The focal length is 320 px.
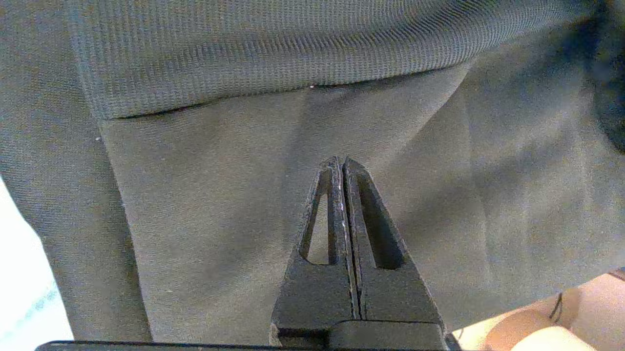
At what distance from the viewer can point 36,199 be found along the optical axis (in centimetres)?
12.1

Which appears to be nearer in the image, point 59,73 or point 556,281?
point 59,73

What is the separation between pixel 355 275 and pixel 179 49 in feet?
0.324

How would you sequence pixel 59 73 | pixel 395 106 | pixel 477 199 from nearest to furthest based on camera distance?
pixel 59 73, pixel 395 106, pixel 477 199

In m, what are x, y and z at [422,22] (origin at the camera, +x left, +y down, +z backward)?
(-0.049, -0.071, -0.143)

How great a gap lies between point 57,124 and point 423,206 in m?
0.181

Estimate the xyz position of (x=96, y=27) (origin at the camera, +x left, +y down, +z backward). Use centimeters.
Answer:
(7.0, -4.9, -10.1)

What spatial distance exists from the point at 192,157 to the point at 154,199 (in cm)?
2.2

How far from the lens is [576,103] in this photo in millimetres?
192

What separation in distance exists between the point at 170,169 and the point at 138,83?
3.3cm

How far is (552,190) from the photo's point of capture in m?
0.202

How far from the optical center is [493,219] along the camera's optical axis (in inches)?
7.82

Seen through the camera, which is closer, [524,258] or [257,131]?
[257,131]

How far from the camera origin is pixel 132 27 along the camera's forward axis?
0.105 metres

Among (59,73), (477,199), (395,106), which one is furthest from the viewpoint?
(477,199)

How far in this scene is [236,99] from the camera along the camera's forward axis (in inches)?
5.13

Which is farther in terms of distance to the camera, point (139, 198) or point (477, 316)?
point (477, 316)

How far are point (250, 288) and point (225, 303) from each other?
12 millimetres

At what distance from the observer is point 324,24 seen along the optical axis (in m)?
0.132

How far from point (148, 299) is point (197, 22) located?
0.113m

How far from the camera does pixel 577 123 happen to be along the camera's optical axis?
0.642ft

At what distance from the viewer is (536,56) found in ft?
0.600

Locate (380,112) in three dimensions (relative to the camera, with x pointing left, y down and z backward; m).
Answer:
(-0.032, -0.031, -0.148)
